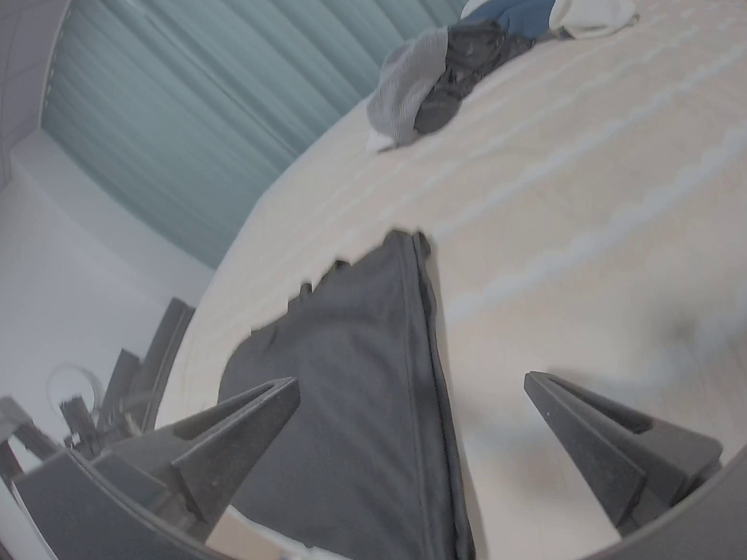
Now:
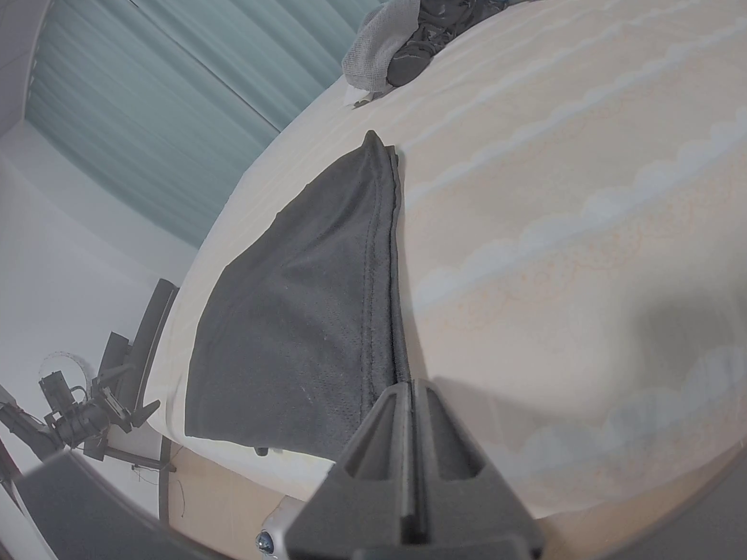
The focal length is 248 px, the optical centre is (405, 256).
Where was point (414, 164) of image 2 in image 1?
[453, 260]
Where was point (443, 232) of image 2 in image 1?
[498, 369]
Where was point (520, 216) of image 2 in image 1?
[582, 368]
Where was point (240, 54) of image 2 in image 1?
[256, 79]
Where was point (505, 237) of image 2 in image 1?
hidden
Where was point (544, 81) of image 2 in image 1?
[602, 169]
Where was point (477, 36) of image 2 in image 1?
[509, 81]
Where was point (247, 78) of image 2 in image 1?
[262, 103]
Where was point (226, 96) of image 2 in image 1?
[241, 120]
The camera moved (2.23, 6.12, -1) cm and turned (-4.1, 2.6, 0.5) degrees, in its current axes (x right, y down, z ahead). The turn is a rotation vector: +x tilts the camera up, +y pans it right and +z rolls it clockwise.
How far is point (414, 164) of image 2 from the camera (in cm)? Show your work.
Same point in image 1: (453, 260)
Lens distortion: small
Without the rotation = (453, 260) rotated by (4.1, -2.6, -0.5) degrees = (441, 242)
Parallax in y = 242 - 164 = 78 px
Pixels from centre = 242 - 256 = -14 px
Depth = (focal length * move down - pixels from centre * move ahead) / parallax = (248 * 6.12 - (-14) * (-1)) / 78 = (1517.76 - 14) / 78 = 1503.76 / 78 = 19.3 cm
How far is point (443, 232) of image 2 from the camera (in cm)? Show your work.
Same point in image 1: (498, 369)
Lens distortion: too large to triangulate
Depth by eye ≈ 13.1 cm
